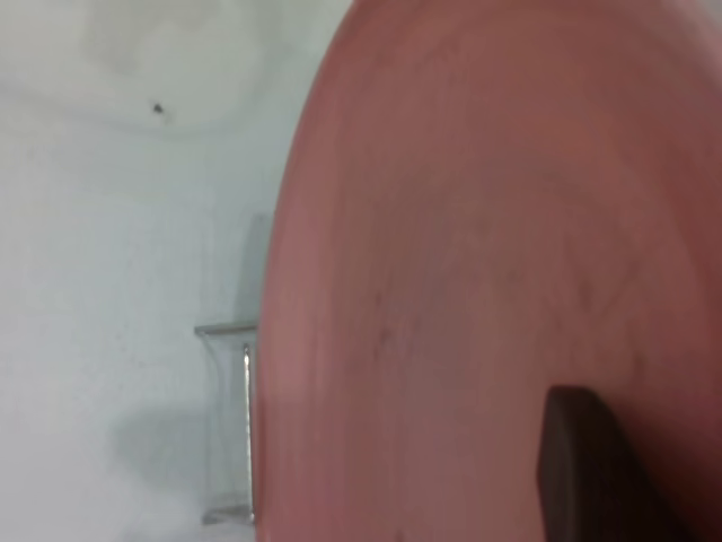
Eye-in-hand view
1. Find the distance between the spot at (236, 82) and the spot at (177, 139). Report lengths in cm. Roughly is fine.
About 5 centimeters apart.
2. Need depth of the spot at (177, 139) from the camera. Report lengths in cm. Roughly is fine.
Its depth is about 35 centimeters.
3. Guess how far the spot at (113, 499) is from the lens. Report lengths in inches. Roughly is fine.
12 inches, roughly.
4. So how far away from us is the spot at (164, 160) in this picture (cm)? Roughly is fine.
Maybe 35 centimeters.
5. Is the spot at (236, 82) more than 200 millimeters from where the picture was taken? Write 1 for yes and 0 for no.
1
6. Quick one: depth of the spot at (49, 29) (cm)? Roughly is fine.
Close to 34 centimeters.
